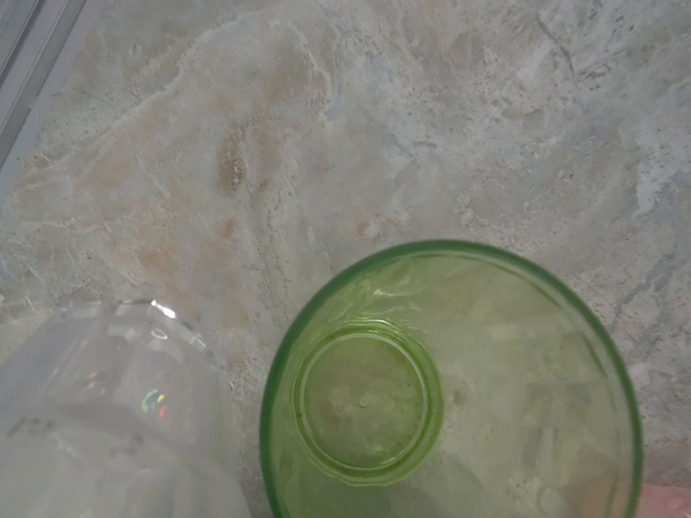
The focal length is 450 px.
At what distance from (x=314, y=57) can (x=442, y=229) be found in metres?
0.092

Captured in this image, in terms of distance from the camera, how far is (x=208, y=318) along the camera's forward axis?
0.603ft

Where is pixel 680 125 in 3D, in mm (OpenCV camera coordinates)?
(138, -51, 235)

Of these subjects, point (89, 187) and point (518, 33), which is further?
point (518, 33)

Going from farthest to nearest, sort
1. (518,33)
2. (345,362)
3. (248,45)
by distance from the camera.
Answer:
(518,33)
(248,45)
(345,362)

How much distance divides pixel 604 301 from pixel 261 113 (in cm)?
16.4

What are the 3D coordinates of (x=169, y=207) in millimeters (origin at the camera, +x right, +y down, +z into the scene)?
(-78, -21, 190)

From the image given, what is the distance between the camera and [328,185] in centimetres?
20.4

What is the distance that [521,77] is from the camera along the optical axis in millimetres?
228

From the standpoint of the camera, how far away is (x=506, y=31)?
0.231 m

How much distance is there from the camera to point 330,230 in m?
0.200

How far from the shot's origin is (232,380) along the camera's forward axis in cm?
18.1

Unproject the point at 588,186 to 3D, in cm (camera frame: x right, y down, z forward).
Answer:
(10.0, -2.7, 22.4)

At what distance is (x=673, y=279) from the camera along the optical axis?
0.222 m

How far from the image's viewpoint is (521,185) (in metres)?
0.218

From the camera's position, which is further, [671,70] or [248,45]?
[671,70]

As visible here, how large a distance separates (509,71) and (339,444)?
16.9cm

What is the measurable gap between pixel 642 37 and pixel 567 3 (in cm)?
3.5

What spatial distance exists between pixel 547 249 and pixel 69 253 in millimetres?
207

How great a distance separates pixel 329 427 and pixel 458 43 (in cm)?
16.8

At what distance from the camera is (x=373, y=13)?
0.222 metres

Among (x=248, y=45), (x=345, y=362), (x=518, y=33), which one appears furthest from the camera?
(x=518, y=33)
